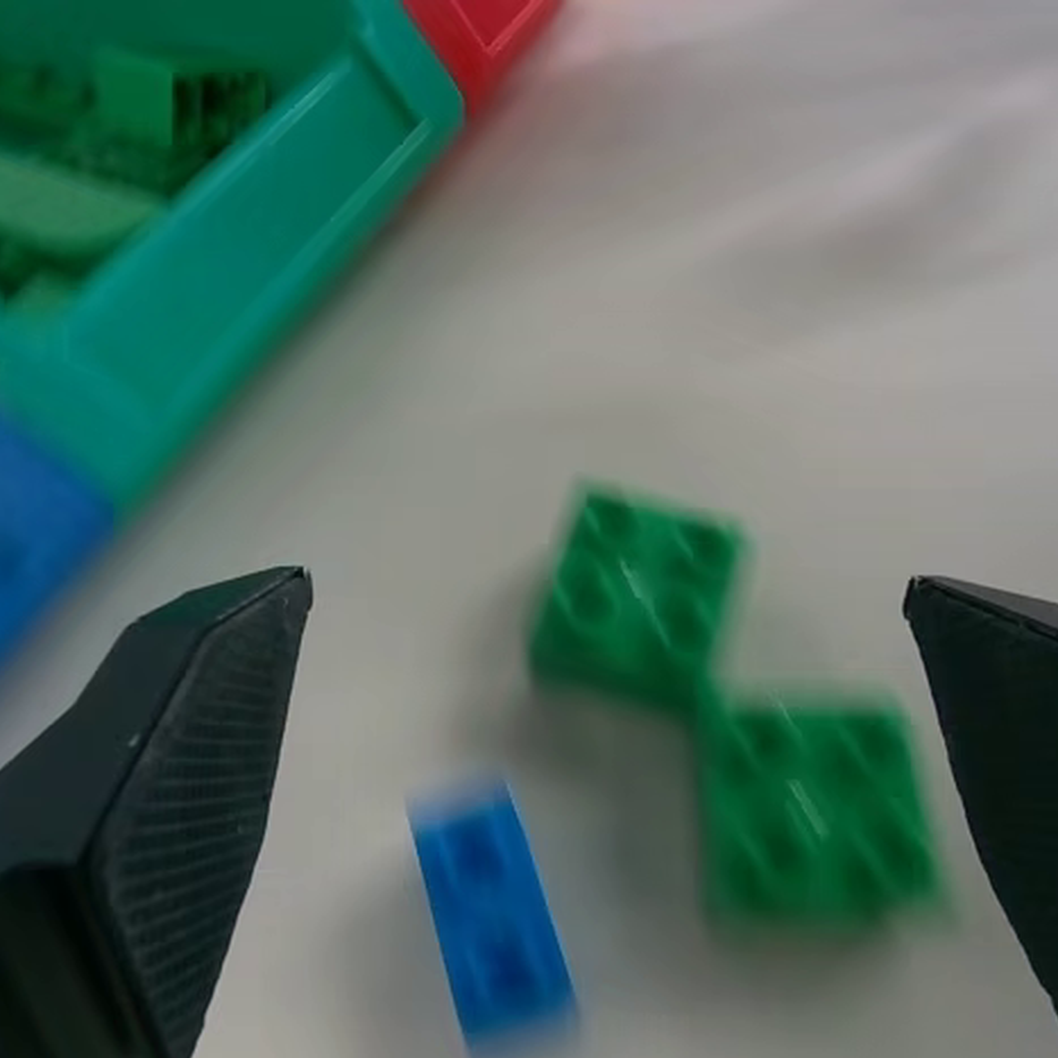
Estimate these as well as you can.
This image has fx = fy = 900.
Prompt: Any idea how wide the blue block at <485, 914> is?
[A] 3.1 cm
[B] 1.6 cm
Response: [B] 1.6 cm

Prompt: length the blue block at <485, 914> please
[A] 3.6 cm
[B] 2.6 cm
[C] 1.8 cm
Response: [A] 3.6 cm

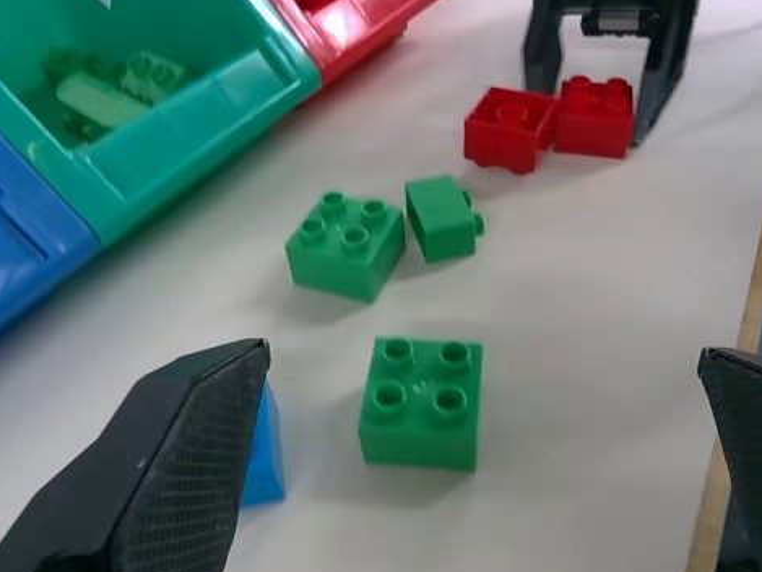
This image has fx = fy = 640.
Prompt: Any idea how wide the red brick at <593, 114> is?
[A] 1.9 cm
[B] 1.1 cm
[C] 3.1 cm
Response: [C] 3.1 cm

